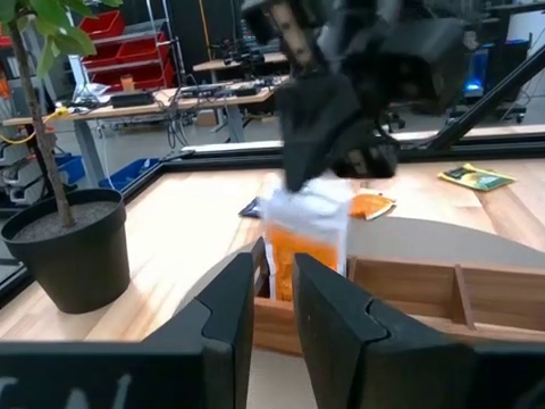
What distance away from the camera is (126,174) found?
116.03 inches

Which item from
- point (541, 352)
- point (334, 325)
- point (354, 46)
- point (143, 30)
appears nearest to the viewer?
point (541, 352)

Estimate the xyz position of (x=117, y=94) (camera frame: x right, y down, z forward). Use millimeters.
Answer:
(-966, -682, 2208)

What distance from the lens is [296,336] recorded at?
27.7 centimetres

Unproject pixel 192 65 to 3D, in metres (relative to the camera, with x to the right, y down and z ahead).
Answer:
(-0.908, -1.567, 4.079)

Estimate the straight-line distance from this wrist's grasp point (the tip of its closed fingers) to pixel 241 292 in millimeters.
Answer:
33

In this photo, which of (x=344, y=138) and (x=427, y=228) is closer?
(x=344, y=138)

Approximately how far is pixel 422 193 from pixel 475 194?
0.063 m

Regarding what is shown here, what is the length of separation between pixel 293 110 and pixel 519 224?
0.324 metres

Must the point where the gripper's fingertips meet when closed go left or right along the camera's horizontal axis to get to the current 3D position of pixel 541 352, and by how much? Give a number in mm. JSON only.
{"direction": "right", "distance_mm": 25}

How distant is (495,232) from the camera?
42.5 cm

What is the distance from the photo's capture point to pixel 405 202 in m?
0.509

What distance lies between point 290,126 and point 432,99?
10.1 cm

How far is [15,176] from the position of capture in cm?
245.8

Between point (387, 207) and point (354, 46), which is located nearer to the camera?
point (354, 46)

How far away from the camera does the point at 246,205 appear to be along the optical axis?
1.799 ft

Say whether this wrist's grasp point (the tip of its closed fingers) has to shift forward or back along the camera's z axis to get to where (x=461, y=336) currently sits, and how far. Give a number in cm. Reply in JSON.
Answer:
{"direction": "forward", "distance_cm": 12.6}

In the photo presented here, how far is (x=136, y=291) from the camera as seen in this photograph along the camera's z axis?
0.385 metres

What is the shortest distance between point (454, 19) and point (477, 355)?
0.276 m

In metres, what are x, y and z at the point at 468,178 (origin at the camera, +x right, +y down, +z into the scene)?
(0.278, -0.036, 0.550)

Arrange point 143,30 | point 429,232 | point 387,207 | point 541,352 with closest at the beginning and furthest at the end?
point 541,352, point 429,232, point 387,207, point 143,30

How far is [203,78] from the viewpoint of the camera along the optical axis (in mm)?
3953

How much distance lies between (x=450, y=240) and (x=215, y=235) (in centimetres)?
27.6

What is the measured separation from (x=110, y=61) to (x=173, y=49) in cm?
69.8

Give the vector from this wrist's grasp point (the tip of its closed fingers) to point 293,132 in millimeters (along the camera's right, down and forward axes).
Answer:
(14, -70, 148)

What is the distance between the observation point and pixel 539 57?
546 millimetres

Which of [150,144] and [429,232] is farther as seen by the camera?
[150,144]
